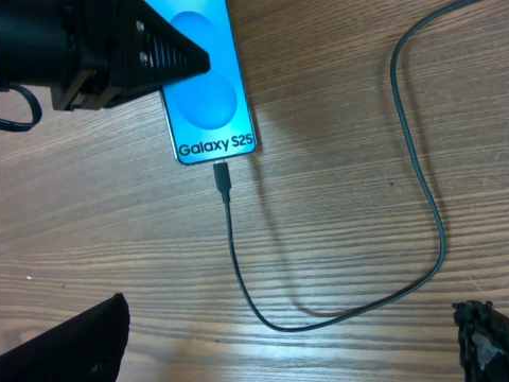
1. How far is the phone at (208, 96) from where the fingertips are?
About 0.243 m.
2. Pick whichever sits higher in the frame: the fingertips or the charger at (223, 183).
The charger at (223, 183).
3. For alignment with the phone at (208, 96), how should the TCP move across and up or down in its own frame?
Left: 0.076 m / up: 0.022 m.
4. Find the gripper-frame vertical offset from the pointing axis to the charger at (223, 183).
Down: 0.054 m.
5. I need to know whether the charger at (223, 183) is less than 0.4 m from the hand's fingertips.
Yes.
